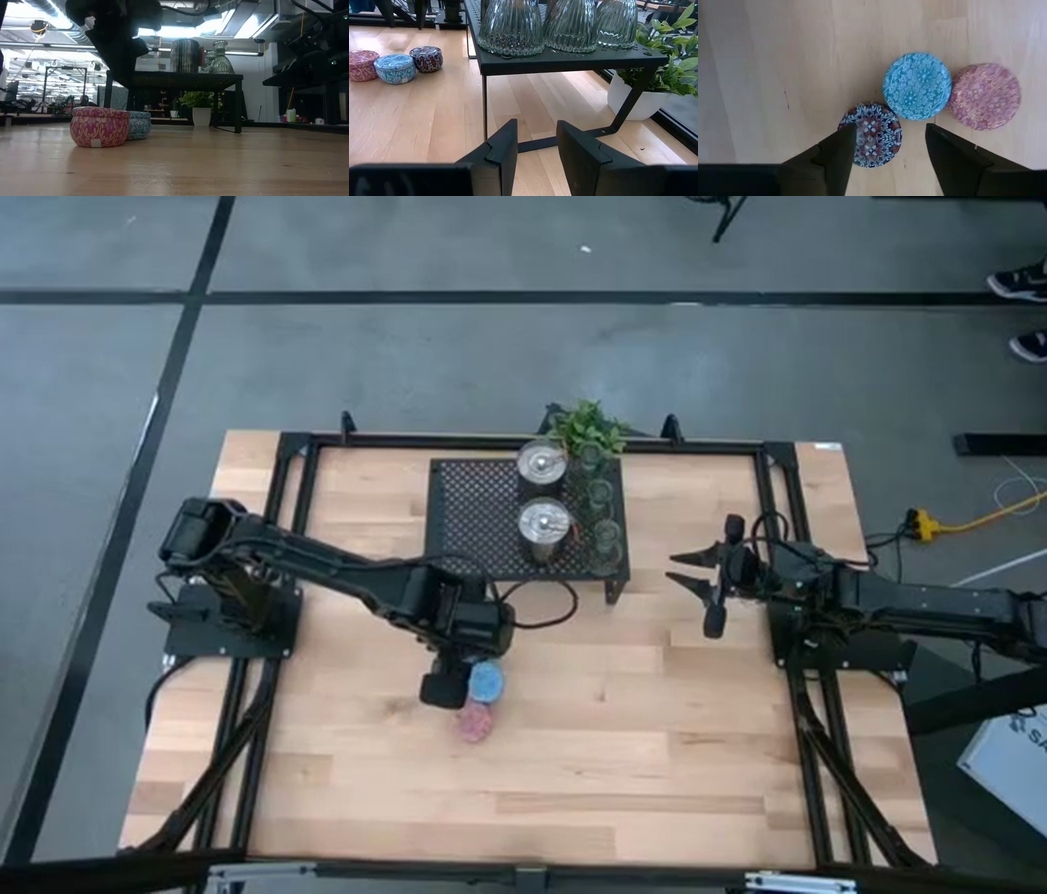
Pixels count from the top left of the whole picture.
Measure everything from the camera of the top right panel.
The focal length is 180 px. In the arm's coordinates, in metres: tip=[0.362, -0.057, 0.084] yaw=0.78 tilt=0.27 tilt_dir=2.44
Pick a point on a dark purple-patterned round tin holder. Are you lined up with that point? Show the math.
Dark purple-patterned round tin holder: at (871, 134)
Going straight down, the gripper lands at: (887, 117)
Gap right in the image ≈ -0.015 m
Gap up in the image ≈ -0.015 m
Image right, in the arm's axes = (cos(yaw), sin(yaw)) = (cos(0.78), sin(0.78)) = (0.711, 0.703)
Image up, in the arm's axes = (-sin(yaw), cos(yaw)) = (-0.703, 0.711)
Move = gap right * image right + gap up * image up = -0.015 * (0.711, 0.703) + (-0.015) * (-0.703, 0.711) = (0.000, -0.021) m
New position = tip + move = (0.362, -0.057) + (0.000, -0.021) = (0.362, -0.078) m
Distance to move = sqrt(0.000^2 + (-0.021)^2) = 0.021 m
Lined up (within 0.02 m)? 0.021 >= 0.02, so no
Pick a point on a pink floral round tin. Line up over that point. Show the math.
Pink floral round tin: at (985, 95)
Going straight down, the gripper lands at: (887, 117)
Gap right in the image ≈ 0.087 m
Gap up in the image ≈ 0.020 m
Image right, in the arm's axes = (cos(yaw), sin(yaw)) = (cos(0.78), sin(0.78)) = (0.711, 0.703)
Image up, in the arm's axes = (-sin(yaw), cos(yaw)) = (-0.703, 0.711)
Move = gap right * image right + gap up * image up = 0.087 * (0.711, 0.703) + 0.020 * (-0.703, 0.711) = (0.048, 0.075) m
New position = tip + move = (0.362, -0.057) + (0.048, 0.075) = (0.410, 0.018) m
Distance to move = sqrt(0.048^2 + 0.075^2) = 0.089 m
Already lined up (within 0.02 m)? 0.089 >= 0.02, so no
